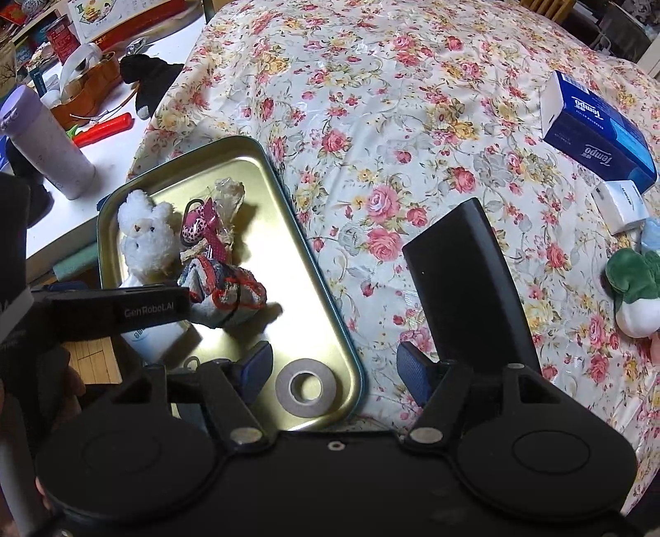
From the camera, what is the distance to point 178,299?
149mm

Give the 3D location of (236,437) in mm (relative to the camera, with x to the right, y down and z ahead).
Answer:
(-21, 33, 54)

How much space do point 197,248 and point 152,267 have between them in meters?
0.047

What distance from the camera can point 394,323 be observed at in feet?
0.700

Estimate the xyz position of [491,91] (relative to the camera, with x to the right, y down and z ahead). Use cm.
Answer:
(16.9, -19.9, 26.5)

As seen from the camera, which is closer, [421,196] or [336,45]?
[421,196]

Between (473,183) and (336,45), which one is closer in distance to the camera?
(473,183)

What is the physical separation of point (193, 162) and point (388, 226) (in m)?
0.225

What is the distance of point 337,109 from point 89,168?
0.344 m

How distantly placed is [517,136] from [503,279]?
200 mm

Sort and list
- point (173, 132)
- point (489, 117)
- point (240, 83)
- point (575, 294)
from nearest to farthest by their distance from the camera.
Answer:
point (575, 294), point (489, 117), point (173, 132), point (240, 83)

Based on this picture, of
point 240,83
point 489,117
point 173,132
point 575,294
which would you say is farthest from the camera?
point 240,83

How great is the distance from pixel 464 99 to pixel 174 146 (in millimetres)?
315

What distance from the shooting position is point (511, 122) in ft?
0.853

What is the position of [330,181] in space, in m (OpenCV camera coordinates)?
(-0.006, -0.075, 0.246)

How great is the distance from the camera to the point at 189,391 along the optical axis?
7.8 cm

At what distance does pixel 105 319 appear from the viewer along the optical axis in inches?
4.11

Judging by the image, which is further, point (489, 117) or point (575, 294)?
point (489, 117)

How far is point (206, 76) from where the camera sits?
0.309 m

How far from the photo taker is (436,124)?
9.62 inches

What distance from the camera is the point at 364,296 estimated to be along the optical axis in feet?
0.737

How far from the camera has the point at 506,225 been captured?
218 mm
